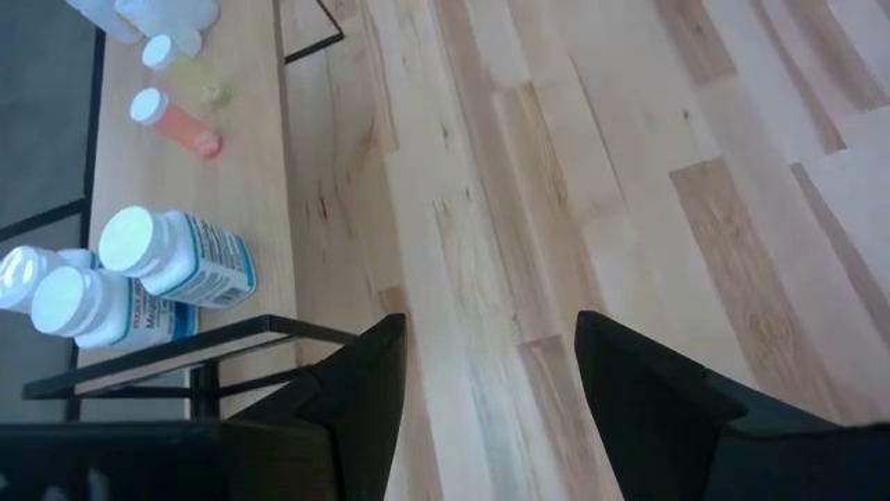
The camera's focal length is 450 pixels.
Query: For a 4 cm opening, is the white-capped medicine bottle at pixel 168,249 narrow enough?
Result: Nope.
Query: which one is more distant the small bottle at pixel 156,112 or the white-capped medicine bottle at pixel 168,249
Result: small bottle
